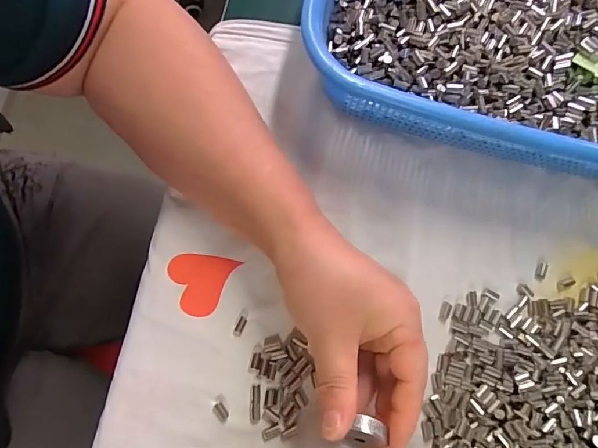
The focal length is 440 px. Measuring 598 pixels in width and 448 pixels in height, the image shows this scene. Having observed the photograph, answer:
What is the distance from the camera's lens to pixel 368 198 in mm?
310

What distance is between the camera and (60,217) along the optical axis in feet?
1.43

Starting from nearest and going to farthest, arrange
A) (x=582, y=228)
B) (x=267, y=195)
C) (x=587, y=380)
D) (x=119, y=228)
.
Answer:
1. (x=267, y=195)
2. (x=587, y=380)
3. (x=582, y=228)
4. (x=119, y=228)

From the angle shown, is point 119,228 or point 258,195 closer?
point 258,195

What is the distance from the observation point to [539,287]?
1.013 feet

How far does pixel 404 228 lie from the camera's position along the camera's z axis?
1.006 feet

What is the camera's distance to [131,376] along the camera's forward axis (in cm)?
28.2

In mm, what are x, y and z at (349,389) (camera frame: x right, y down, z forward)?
(26, 85, 224)

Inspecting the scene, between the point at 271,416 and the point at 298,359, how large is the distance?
0.04m

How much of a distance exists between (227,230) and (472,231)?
0.17 meters

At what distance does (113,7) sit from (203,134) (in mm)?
105

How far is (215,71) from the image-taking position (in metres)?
0.27

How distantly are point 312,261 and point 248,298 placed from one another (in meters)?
0.08

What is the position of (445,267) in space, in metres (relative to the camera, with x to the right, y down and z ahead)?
(0.102, 0.031, 0.304)

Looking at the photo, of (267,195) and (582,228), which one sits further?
(582,228)

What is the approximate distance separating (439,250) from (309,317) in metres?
0.12

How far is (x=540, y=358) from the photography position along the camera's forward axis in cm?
29.0

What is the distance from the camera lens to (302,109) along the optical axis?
1.062ft

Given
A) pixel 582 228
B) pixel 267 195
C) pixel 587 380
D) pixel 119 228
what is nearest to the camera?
pixel 267 195

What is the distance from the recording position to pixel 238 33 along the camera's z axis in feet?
1.10

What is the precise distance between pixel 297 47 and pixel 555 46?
0.595ft

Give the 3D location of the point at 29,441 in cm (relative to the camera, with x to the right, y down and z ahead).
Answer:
(-25.9, 20.9, 41.9)

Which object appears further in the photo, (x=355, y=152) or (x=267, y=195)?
(x=355, y=152)
